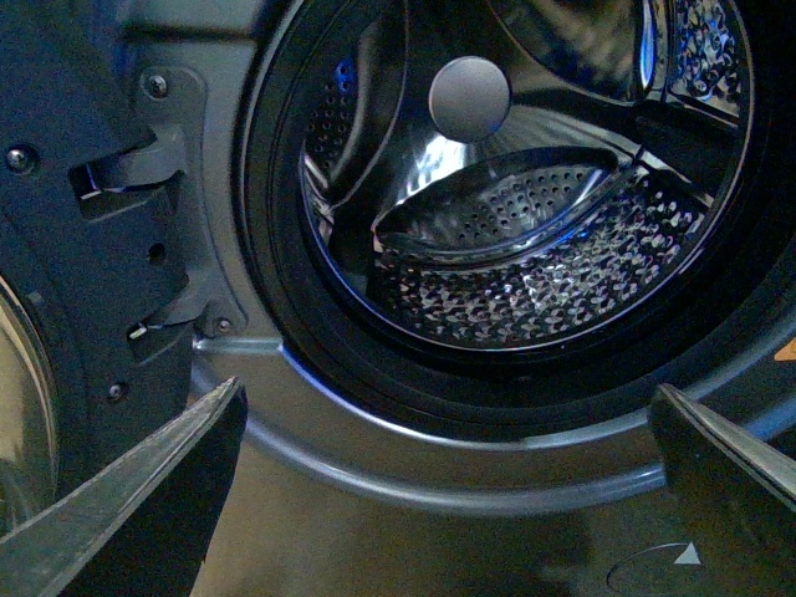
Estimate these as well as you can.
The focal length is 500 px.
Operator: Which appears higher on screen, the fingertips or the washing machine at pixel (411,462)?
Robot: the fingertips
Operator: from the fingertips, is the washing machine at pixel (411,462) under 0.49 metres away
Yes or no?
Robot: yes
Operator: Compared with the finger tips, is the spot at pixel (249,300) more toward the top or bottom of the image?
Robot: top
